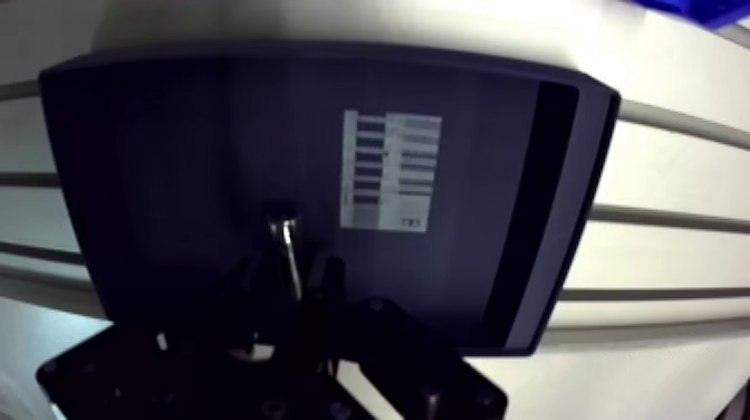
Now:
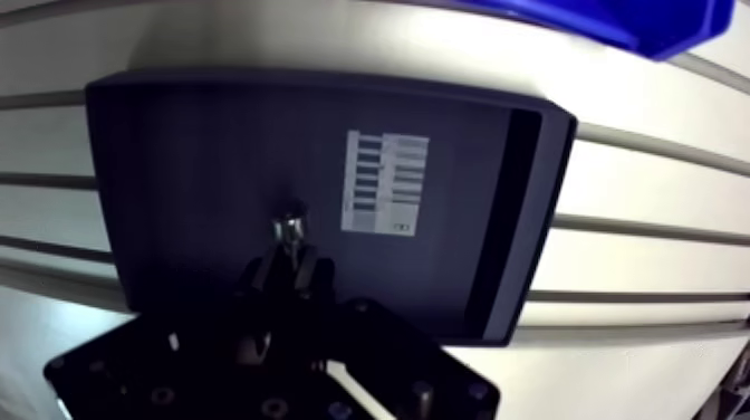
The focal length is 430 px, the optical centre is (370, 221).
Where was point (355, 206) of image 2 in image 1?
[355, 199]
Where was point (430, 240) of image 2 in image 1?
[443, 237]
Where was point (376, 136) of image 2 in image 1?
[378, 117]
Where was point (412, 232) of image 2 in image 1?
[423, 228]
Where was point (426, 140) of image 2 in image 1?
[439, 120]
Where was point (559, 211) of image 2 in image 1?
[595, 202]
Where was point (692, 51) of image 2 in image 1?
[741, 23]
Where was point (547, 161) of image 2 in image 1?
[584, 145]
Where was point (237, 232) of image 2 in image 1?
[222, 232]
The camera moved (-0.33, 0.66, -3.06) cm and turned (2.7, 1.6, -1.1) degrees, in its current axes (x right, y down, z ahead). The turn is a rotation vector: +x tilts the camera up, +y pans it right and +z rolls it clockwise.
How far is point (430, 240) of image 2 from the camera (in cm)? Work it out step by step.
Same point in image 1: (443, 237)
Lens distortion: small
Without the rotation = (443, 237) rotated by (-2.7, -1.6, 1.1) degrees = (430, 259)
Disparity in y = 259 - 240 = 19 px
Pixels from centre = 259 - 221 = 38 px
Depth = (focal length * move down - pixels from centre * move ahead) / disparity = (430 * 0.66 - 38 * (-3.06)) / 19 = (283.8 - (-116.28)) / 19 = 400.08 / 19 = 21.1 cm
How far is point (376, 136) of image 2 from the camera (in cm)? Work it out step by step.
Same point in image 1: (378, 117)
Lens distortion: small
Without the rotation = (378, 117) rotated by (-2.7, -1.6, 1.1) degrees = (368, 138)
Disparity in x = 368 - 376 = -8 px, too small to triangulate
Depth: about 18.6 cm
